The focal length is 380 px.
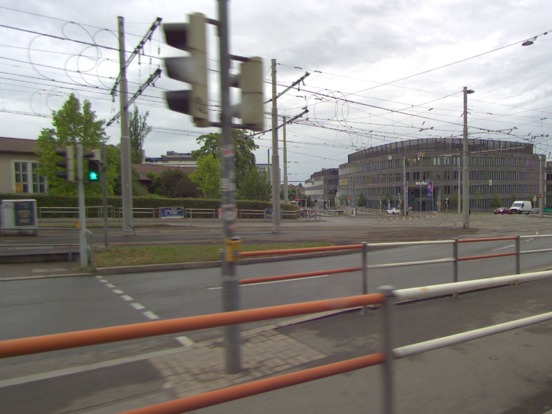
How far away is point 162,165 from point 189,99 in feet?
187

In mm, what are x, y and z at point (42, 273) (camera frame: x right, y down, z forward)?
(-5393, 1475, 9372)

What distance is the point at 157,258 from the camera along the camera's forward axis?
35.9 feet

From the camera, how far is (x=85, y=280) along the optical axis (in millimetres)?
8661

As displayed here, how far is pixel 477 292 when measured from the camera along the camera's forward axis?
6705mm

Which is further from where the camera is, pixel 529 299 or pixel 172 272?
pixel 172 272

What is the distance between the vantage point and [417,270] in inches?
385

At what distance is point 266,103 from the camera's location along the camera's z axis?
3.55m

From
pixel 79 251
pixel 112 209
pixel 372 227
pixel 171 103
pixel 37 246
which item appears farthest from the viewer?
pixel 112 209

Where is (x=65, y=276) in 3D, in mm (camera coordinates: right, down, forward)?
(-4866, 1552, 9347)

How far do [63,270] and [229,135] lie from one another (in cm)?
814

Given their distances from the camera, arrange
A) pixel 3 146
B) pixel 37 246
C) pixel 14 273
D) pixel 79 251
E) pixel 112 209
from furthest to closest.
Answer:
pixel 3 146
pixel 112 209
pixel 37 246
pixel 79 251
pixel 14 273

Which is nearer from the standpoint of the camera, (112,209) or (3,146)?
(112,209)

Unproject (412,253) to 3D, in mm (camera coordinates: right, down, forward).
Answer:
(4877, 1588, 13420)

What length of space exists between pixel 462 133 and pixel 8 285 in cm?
2968

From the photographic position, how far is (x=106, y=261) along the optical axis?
10315 mm

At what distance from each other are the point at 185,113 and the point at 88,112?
36.7m

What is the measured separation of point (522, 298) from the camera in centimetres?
605

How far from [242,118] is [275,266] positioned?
7592 mm

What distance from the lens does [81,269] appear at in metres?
9.99

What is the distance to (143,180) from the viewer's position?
60357 millimetres

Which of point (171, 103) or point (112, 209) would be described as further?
point (112, 209)

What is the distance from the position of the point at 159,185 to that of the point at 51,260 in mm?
48446
